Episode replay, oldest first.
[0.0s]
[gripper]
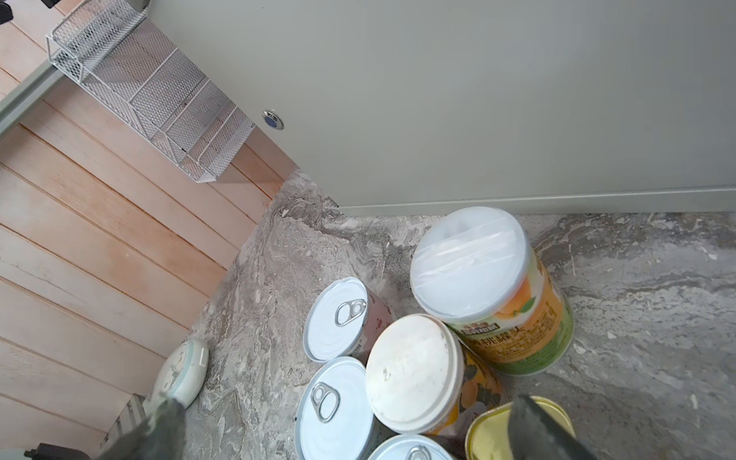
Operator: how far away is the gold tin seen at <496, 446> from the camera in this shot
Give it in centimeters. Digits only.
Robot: 19.0
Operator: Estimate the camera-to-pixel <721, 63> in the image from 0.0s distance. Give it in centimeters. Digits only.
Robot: 16.7
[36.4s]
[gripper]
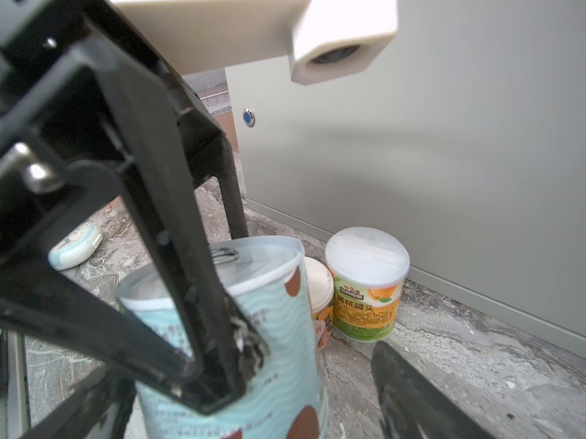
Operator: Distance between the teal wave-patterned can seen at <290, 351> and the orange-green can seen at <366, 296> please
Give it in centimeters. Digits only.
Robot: 17.2
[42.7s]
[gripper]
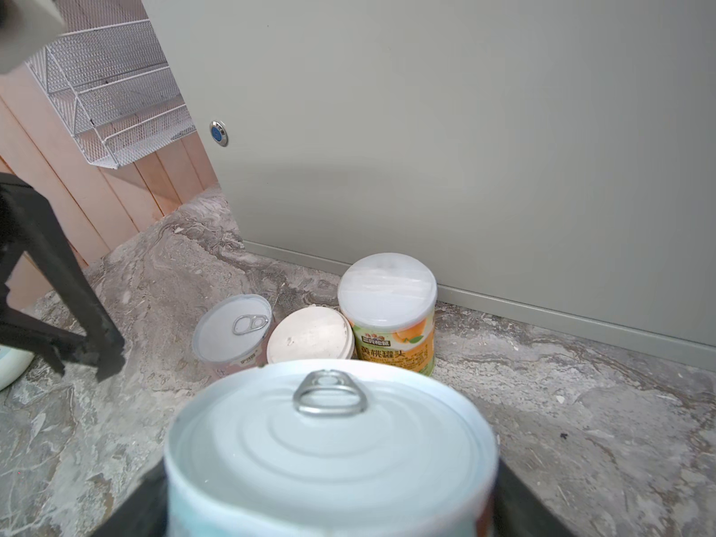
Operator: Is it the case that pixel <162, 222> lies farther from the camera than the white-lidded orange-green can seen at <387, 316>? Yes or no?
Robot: yes
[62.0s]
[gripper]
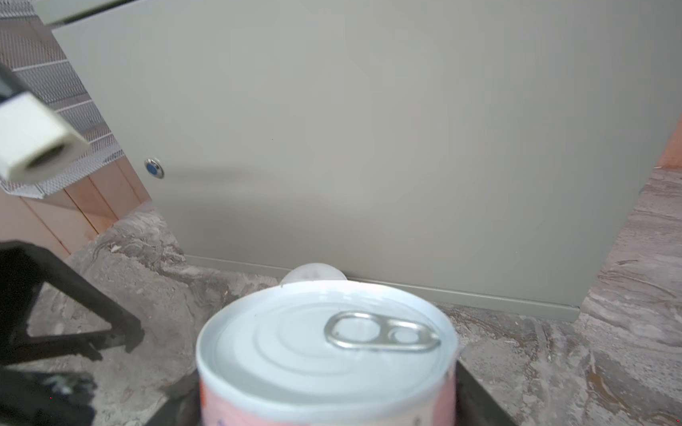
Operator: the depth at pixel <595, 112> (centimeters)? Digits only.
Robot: 18.9
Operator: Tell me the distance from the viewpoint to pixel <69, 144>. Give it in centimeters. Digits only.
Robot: 12.0
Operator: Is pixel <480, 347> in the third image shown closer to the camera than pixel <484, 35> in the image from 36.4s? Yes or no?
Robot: no
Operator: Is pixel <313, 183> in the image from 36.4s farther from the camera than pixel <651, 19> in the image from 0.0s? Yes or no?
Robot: yes
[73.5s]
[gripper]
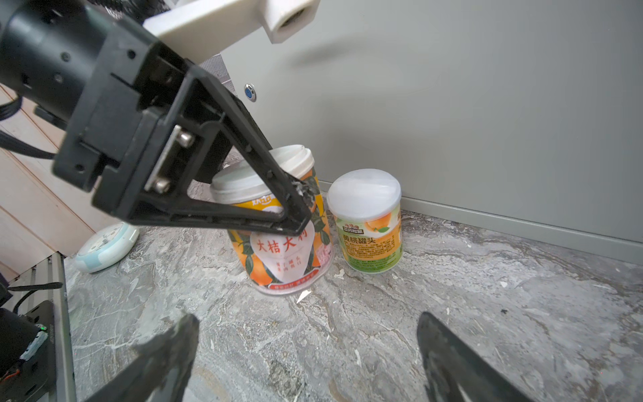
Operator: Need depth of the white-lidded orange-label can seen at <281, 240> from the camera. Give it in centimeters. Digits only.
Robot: 12.3
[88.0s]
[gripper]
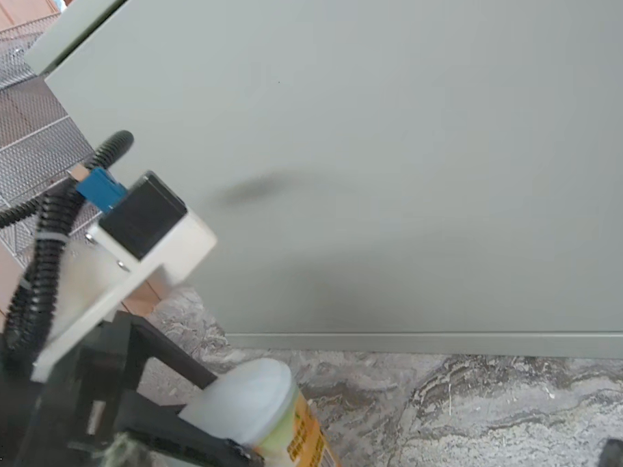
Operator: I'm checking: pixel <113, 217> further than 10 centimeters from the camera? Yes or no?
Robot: yes
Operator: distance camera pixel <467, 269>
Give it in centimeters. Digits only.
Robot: 30.6
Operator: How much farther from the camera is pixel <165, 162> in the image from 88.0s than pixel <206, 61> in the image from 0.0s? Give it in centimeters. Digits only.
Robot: 7.4
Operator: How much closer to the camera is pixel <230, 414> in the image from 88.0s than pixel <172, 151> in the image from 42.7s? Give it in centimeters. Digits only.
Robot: 41.9
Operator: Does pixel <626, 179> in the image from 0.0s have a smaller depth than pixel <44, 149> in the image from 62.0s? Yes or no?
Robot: no
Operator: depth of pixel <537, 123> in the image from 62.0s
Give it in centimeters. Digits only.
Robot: 20.1
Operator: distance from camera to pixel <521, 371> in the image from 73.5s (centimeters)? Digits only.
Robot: 16.4
